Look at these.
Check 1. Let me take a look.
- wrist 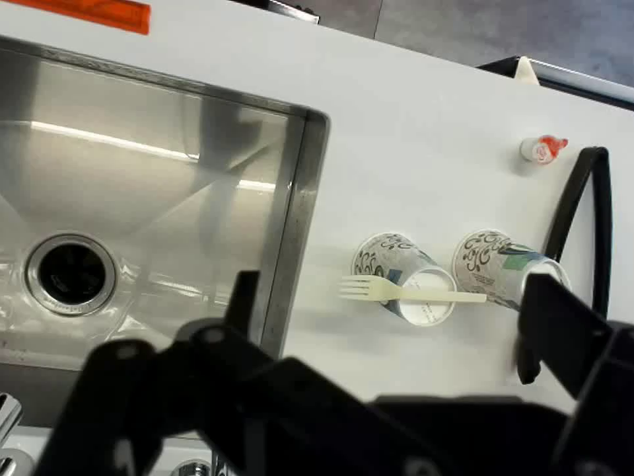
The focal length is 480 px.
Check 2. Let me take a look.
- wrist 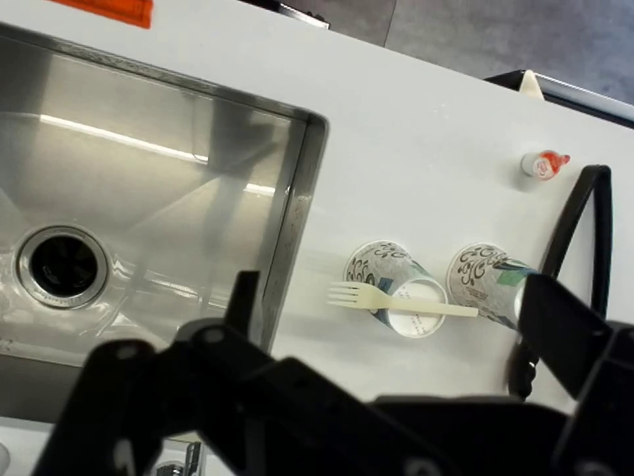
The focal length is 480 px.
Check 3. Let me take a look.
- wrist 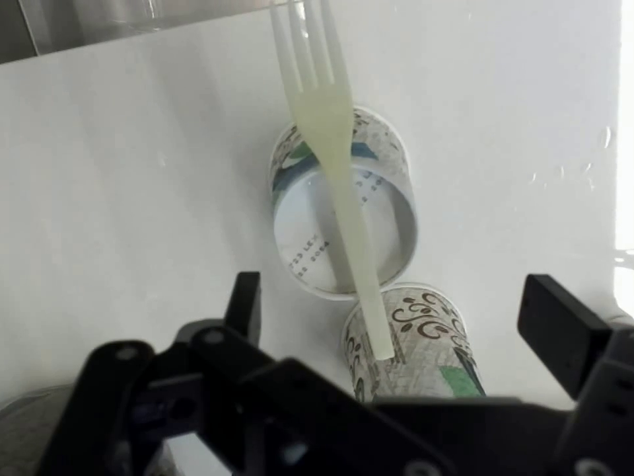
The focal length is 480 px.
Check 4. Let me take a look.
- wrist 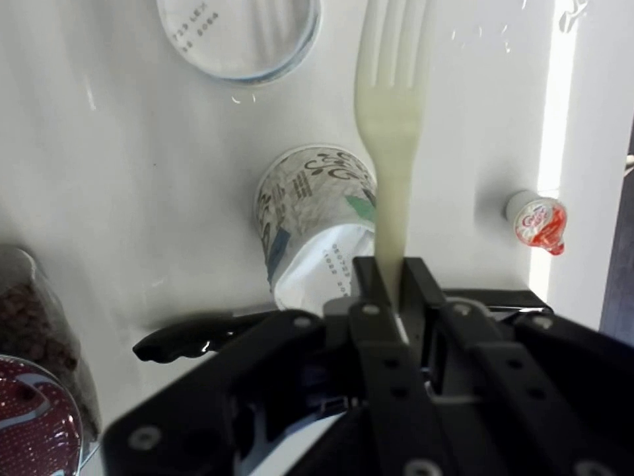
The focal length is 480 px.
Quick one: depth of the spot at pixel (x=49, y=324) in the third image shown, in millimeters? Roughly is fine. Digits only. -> 348
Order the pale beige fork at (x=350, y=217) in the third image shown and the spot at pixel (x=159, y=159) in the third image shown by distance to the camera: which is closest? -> pale beige fork at (x=350, y=217) in the third image shown
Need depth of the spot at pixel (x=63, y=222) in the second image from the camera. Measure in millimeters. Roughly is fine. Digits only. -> 572
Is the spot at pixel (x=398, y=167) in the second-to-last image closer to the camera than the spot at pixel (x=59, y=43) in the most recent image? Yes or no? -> Yes.
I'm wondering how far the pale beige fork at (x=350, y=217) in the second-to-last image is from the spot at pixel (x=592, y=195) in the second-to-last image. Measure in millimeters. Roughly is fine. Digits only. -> 195
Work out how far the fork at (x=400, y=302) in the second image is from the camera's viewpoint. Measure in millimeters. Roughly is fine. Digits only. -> 452
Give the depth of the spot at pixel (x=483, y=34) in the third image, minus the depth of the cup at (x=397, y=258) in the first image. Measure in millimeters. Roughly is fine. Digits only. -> -222
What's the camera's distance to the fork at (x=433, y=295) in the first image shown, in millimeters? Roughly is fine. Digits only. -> 469
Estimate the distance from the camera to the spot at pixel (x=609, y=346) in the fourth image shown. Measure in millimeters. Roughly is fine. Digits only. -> 114
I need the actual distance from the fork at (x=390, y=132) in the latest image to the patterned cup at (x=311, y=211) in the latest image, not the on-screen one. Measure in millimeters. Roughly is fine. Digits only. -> 87
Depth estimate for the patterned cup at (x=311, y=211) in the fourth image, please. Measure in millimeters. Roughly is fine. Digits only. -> 245
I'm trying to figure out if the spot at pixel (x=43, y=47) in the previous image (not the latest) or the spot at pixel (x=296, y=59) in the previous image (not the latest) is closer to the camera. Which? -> spot at pixel (x=296, y=59) in the previous image (not the latest)
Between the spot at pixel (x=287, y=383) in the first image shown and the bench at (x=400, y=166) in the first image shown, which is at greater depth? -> bench at (x=400, y=166) in the first image shown
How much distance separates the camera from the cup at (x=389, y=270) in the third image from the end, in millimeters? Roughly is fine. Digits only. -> 485
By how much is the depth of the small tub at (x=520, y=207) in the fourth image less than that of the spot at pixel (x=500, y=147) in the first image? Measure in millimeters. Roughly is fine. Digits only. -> 252
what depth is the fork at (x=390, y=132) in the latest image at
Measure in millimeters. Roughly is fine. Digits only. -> 166
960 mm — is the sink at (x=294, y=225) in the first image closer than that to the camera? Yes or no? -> Yes.
